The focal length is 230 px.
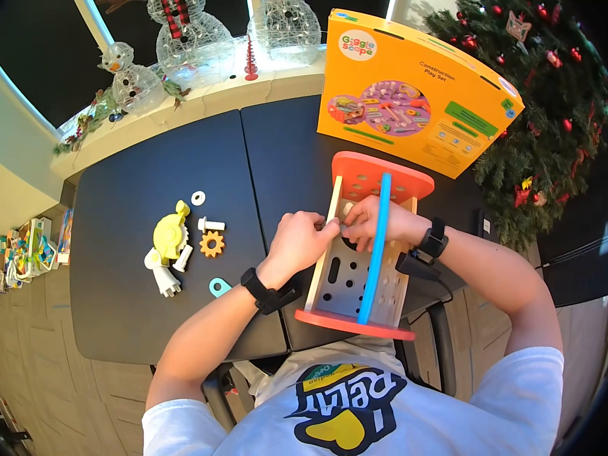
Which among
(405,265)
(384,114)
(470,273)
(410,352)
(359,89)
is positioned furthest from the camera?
(410,352)

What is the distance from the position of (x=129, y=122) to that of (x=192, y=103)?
443mm

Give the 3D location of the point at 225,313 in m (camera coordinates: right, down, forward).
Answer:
(-0.105, 0.118, 0.289)

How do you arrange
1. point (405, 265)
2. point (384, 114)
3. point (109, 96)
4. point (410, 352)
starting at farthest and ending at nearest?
point (109, 96) → point (410, 352) → point (384, 114) → point (405, 265)

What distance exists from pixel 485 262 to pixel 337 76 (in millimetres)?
395

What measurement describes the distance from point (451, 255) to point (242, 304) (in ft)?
0.976

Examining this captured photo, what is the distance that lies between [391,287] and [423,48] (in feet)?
1.333

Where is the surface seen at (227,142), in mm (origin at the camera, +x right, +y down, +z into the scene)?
(-188, -214, 535)

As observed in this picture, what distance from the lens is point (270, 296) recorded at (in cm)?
30.8

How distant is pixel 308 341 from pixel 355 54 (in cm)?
51.9

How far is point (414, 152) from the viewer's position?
505 mm

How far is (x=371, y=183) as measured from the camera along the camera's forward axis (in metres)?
0.384

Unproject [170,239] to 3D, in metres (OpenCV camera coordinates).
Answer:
(-0.270, 0.025, 0.419)

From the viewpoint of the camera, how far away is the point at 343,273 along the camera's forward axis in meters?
0.435

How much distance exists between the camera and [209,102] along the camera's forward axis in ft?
3.733

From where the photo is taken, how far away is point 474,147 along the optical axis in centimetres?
40.6

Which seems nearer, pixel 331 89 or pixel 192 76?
pixel 331 89

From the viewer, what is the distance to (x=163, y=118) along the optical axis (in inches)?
43.04

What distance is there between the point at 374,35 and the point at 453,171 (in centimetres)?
40.8

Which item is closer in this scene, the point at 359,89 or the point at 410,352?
the point at 359,89

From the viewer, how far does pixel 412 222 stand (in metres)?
0.312

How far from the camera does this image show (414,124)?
424mm
